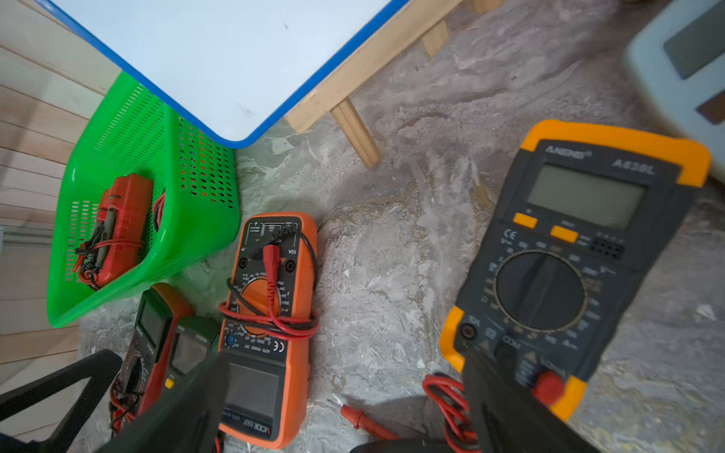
Suppose the wrist-camera picture is spun 180 degrees. Of the red-framed multimeter seen at (265, 408) or the yellow-trimmed grey multimeter seen at (600, 189), which ends up closer to the image's top? Answer in JSON. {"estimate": "the red-framed multimeter"}
If a cord tied at the lens exactly reached the yellow-trimmed grey multimeter seen at (600, 189), would it be too short for the red-framed multimeter seen at (265, 408)? Answer in JSON. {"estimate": "yes"}
With the camera turning leftward, would whatever is at the centre of the current view leave the shot earlier or later than the yellow-trimmed grey multimeter seen at (600, 189)? Answer in JSON. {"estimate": "later"}
Spin the picture half a turn in its own plane. Which side of the yellow-trimmed grey multimeter seen at (600, 189) is the red-framed multimeter seen at (265, 408) on then, left or right? Answer in JSON. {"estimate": "right"}
From the camera's view, which side of the red-framed multimeter seen at (265, 408), left or right, is farther from the gripper? Answer in JSON. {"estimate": "left"}
